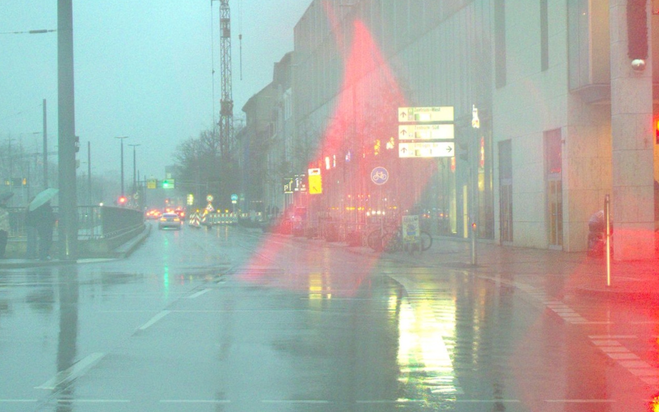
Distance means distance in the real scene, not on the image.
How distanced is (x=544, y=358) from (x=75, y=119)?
60.8ft

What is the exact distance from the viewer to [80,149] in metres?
45.5

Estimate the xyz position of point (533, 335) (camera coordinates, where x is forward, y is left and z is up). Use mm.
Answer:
(56946, -6469, -4076)

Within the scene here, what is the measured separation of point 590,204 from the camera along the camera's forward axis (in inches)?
2013

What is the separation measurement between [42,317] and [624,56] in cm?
1826

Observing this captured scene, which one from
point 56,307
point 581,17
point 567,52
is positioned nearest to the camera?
point 56,307

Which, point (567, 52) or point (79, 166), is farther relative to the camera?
point (567, 52)

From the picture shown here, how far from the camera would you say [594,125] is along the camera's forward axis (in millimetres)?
51127

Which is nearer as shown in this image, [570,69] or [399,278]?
[570,69]

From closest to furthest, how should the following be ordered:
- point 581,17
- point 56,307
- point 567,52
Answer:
point 56,307 → point 581,17 → point 567,52

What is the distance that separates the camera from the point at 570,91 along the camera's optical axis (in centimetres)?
5287

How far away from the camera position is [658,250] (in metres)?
45.3

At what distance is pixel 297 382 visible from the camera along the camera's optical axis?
186ft

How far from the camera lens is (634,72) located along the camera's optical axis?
1785 inches

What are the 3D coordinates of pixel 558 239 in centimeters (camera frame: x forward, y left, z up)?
(5461, -697, -100)

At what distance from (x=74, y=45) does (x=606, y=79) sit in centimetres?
1433

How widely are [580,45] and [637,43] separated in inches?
237

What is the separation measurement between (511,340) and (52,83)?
22.2 m

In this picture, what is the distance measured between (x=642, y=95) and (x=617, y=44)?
367 cm

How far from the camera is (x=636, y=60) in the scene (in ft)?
149

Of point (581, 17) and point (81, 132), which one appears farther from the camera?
point (581, 17)

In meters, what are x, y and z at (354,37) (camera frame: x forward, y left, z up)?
(56.80, -0.80, 5.30)

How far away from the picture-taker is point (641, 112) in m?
45.3
